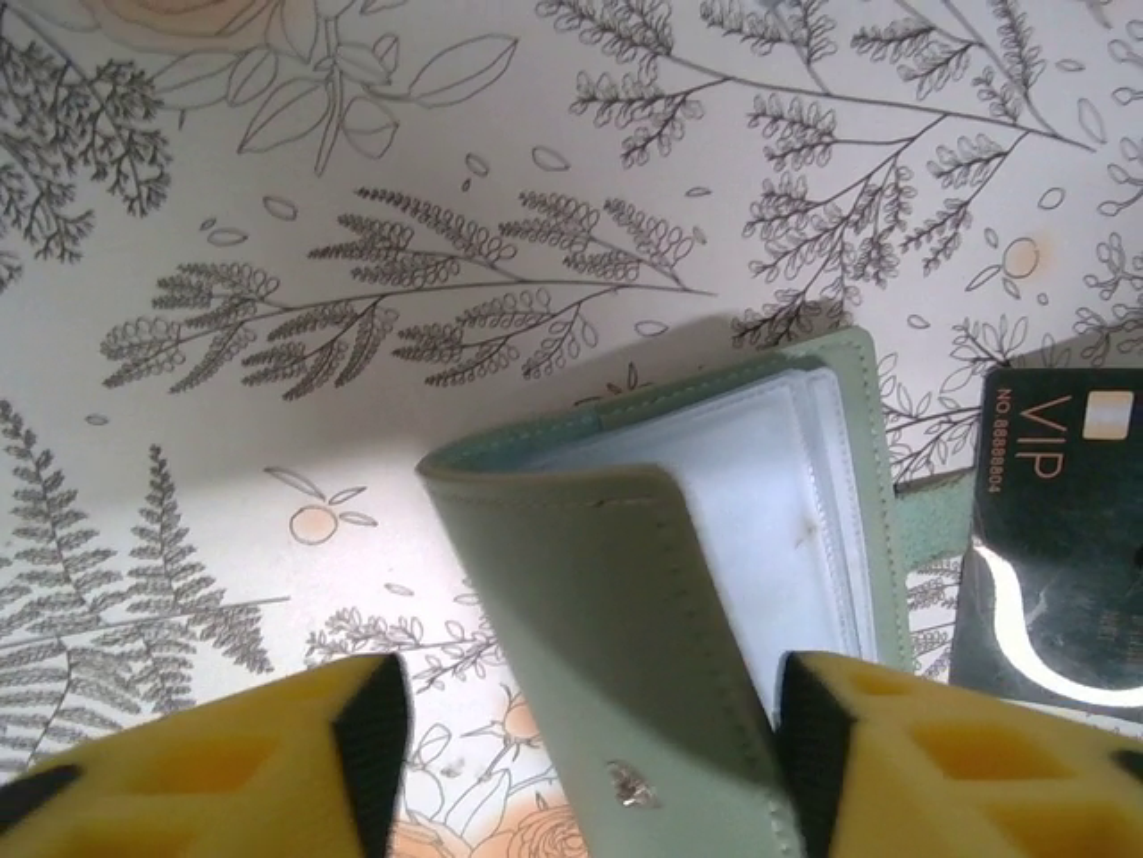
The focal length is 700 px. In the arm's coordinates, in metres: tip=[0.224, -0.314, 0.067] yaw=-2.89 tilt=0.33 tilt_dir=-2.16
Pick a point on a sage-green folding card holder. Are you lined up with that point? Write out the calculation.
Sage-green folding card holder: at (652, 537)
Going straight down, the gripper lands at: (574, 648)
Gap right in the picture ≈ 0.009 m
Gap up in the picture ≈ 0.019 m
Picture right, in the arm's axes = (cos(yaw), sin(yaw)) = (cos(-2.89), sin(-2.89)) = (-0.969, -0.249)
Picture up, in the arm's axes = (-sin(yaw), cos(yaw)) = (0.249, -0.969)
Move = gap right · picture right + gap up · picture up = 0.009 · (-0.969, -0.249) + 0.019 · (0.249, -0.969) = (-0.004, -0.021) m
New position = tip + move = (0.224, -0.314) + (-0.004, -0.021) = (0.220, -0.335) m
Length of the move = √((-0.004)² + (-0.021)²) = 0.021 m
Lined up (within 0.02 m)? 0.021 ≥ 0.02, so no
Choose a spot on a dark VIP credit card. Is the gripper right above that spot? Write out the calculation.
Dark VIP credit card: at (1049, 608)
Going straight down, the gripper lands at: (574, 648)
Gap right in the picture ≈ 0.121 m
Gap up in the picture ≈ -0.026 m (as if seen from straight overhead; perspective puts the point's pixel above the landing spot)
Picture right, in the arm's axes = (cos(yaw), sin(yaw)) = (cos(-2.89), sin(-2.89)) = (-0.969, -0.249)
Picture up, in the arm's axes = (-sin(yaw), cos(yaw)) = (0.249, -0.969)
Move = gap right · picture right + gap up · picture up = 0.121 · (-0.969, -0.249) + (-0.026) · (0.249, -0.969) = (-0.124, -0.005) m
New position = tip + move = (0.224, -0.314) + (-0.124, -0.005) = (0.100, -0.319) m
Length of the move = √((-0.124)² + (-0.005)²) = 0.124 m
Lined up (within 0.02 m)? 0.124 ≥ 0.02, so no
